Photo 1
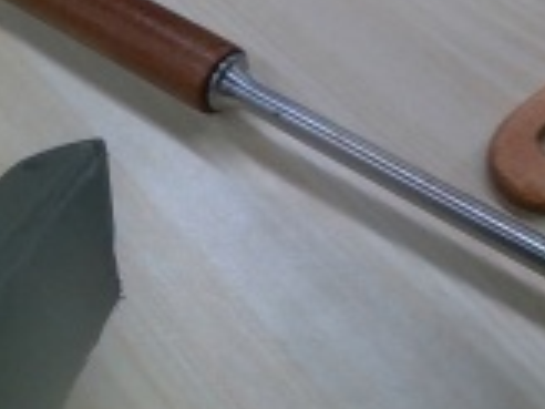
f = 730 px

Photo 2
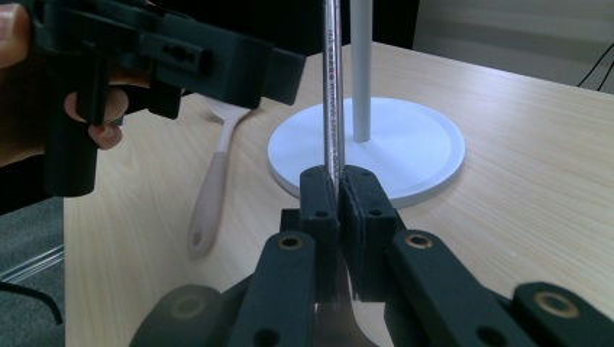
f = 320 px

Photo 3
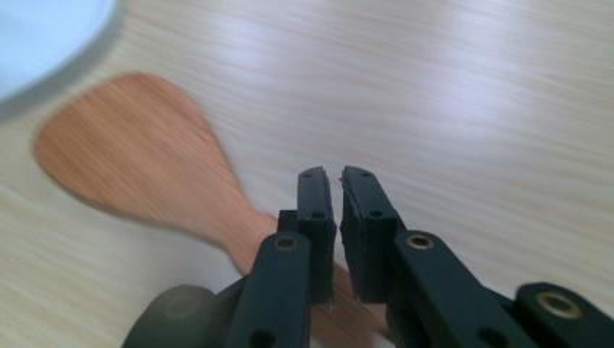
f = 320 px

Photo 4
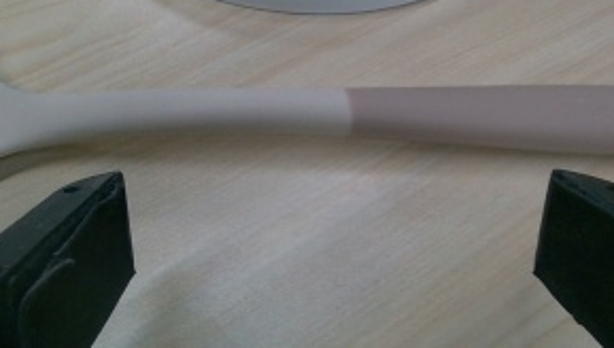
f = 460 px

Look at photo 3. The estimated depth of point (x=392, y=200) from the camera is 5.7 inches.
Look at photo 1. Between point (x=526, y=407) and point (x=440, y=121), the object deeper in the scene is point (x=440, y=121).
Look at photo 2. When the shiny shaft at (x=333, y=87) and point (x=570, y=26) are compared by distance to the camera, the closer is the shiny shaft at (x=333, y=87).
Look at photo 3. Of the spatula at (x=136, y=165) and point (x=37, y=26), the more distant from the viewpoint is point (x=37, y=26).
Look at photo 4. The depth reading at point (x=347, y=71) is 6.4 inches.
